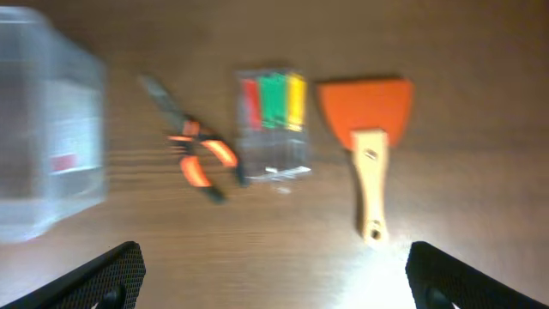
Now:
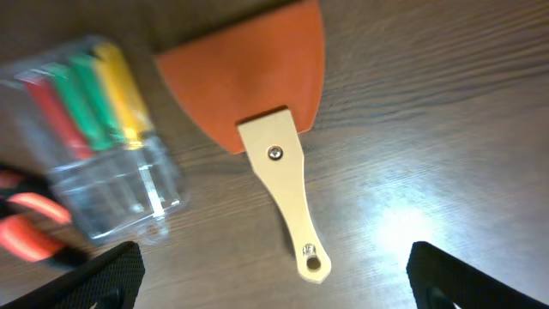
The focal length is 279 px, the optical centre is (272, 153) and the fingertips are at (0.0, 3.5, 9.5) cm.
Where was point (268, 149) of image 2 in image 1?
[367, 151]
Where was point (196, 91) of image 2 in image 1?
[337, 108]
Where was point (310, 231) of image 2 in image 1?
[380, 211]
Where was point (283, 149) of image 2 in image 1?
[377, 153]
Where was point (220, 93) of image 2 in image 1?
[349, 113]
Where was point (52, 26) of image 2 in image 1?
[269, 58]
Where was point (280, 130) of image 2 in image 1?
[377, 141]
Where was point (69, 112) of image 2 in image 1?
[261, 102]
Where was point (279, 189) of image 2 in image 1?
[368, 176]
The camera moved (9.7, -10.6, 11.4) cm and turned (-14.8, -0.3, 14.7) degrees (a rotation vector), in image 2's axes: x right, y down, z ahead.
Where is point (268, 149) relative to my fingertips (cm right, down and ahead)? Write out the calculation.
Match in image 1: (367, 151)
Lens distortion: small
Corrected for the turn = (367, 151) rotated by (14.8, 0.3, -14.7) degrees = (360, 52)
Parallax in y = 52 − 149 = -97 px
Pixels from centre = 52 − 153 = -101 px
Depth = (focal length × move down − pixels from centre × move ahead) ÷ parallax = (279 × (-10.6) − (-101) × 11.4) ÷ (-97) = (-2957.4 − (-1151.4)) ÷ (-97) = -1806 ÷ (-97) = 18.6 cm
Right of the camera = (x − centre x) × depth ÷ focal length = (268 − 272) × 18.6 ÷ 279 = -0.3 cm
Down from the camera = (y − centre y) × depth ÷ focal length = (149 − 153) × 18.6 ÷ 279 = -0.3 cm
Offset = (right, down, depth) − fingertips = (-0.3, -0.3, 18.6) − (0.0, 3.5, 9.5) = (-0.3, -3.8, 9.1) cm
Between the fingers? no
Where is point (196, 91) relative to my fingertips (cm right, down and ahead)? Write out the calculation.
Match in image 1: (337, 108)
Lens distortion: small
Corrected for the turn = (337, 108) rotated by (14.8, 0.3, -14.7) degrees = (320, 12)
Parallax in x = 320 − 196 = 124 px
Pixels from centre = 320 − 272 = 48 px
Depth = (focal length × move right − pixels from centre × move ahead) ÷ parallax = (279 × 9.7 − 48 × 11.4) ÷ 124 = (2706.3 − 547.2) ÷ 124 = 2159.1 ÷ 124 = 17.4 cm
Right of the camera = (x − centre x) × depth ÷ focal length = (196 − 272) × 17.4 ÷ 279 = -4.7 cm
Down from the camera = (y − centre y) × depth ÷ focal length = (91 − 153) × 17.4 ÷ 279 = -3.9 cm
Offset = (right, down, depth) − fingertips = (-4.7, -3.9, 17.4) − (0.0, 3.5, 9.5) = (-4.7, -7.4, 7.9) cm
Between the fingers? no
